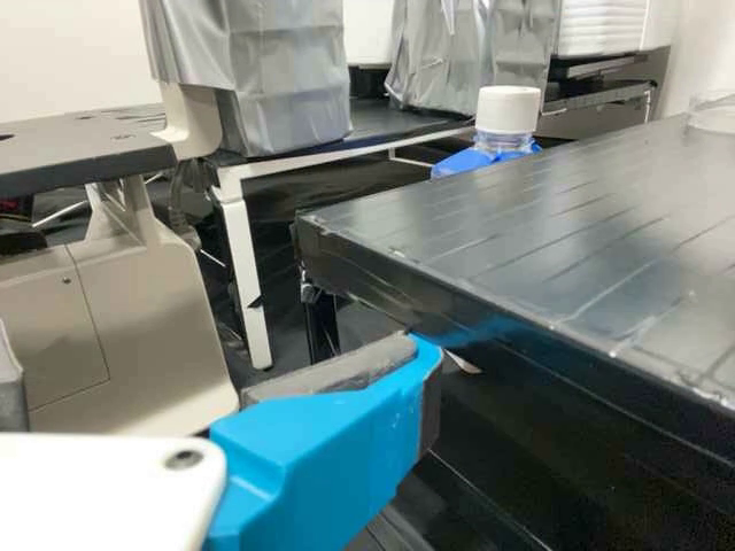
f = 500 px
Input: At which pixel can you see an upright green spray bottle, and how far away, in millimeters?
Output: not in view
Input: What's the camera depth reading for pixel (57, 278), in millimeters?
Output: 264 millimetres
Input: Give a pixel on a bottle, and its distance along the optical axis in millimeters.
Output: (504, 129), 318 millimetres
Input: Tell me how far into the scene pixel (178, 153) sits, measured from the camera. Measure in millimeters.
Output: 310 millimetres
